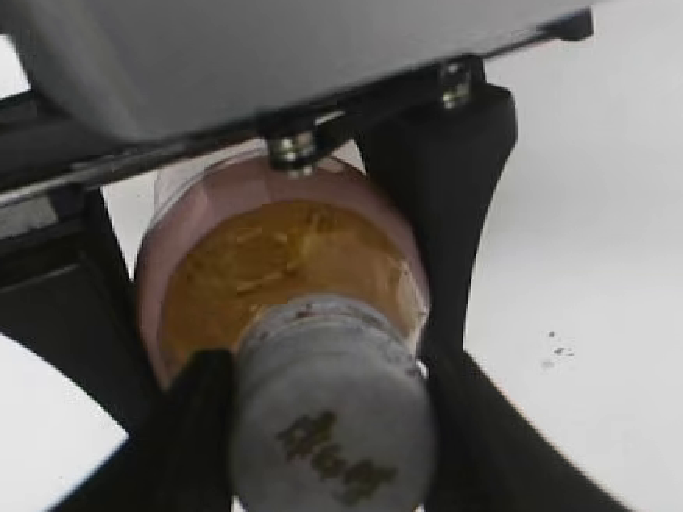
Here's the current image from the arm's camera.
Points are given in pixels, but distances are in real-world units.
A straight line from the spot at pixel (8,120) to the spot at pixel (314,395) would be seven centimetres long.
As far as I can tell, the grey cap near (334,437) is ten centimetres from the camera.
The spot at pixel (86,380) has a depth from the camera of fifteen centimetres.
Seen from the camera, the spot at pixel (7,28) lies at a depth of seven centimetres.
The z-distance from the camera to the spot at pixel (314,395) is ten centimetres.
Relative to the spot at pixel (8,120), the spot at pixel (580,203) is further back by twenty-one centimetres.
